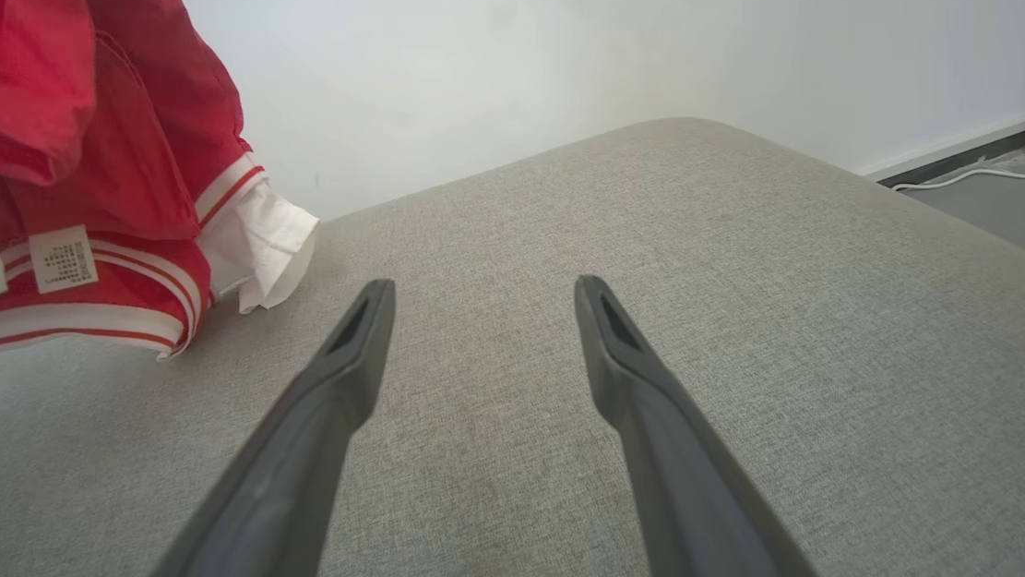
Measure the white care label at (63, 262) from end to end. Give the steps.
Real size ≈ 2.8 cm
Edge pixels: (56, 231), (69, 288)
Size in the image = √((69 − 56)² + (288 − 231)²) = 58 px
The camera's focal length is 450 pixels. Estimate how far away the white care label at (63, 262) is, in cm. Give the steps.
Distance from the camera = focal length × real size ÷ size in the image = 450 × 2.8 ÷ 58 = 21.7 cm
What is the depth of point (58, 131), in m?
0.154
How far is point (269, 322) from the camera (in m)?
0.295
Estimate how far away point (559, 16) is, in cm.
54.3
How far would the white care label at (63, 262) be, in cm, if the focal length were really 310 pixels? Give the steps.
Distance from the camera = focal length × real size ÷ size in the image = 310 × 2.8 ÷ 58 = 15.0 cm
